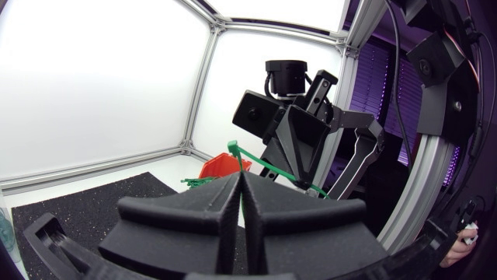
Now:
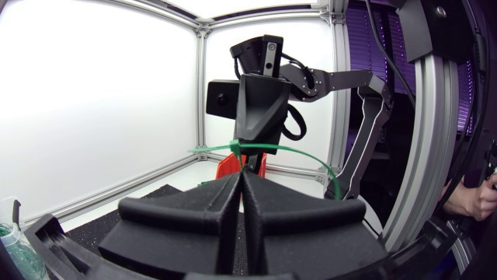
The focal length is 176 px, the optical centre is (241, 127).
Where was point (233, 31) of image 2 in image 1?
[248, 36]
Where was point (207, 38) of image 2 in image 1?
[220, 36]
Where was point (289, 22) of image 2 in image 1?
[305, 43]
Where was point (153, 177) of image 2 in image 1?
[135, 162]
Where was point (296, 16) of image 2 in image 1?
[312, 39]
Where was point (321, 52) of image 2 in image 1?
hidden
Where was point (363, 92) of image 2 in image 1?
[359, 132]
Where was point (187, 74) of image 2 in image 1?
[191, 66]
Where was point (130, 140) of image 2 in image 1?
[121, 119]
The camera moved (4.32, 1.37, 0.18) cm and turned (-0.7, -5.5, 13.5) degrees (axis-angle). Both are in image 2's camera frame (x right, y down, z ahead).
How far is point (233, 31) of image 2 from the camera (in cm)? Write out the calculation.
Same point in image 1: (248, 36)
Lens distortion: too large to triangulate
Estimated depth ≈ 83.8 cm
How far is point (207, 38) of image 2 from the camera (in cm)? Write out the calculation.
Same point in image 1: (220, 36)
Lens distortion: too large to triangulate
Estimated depth ≈ 90.9 cm
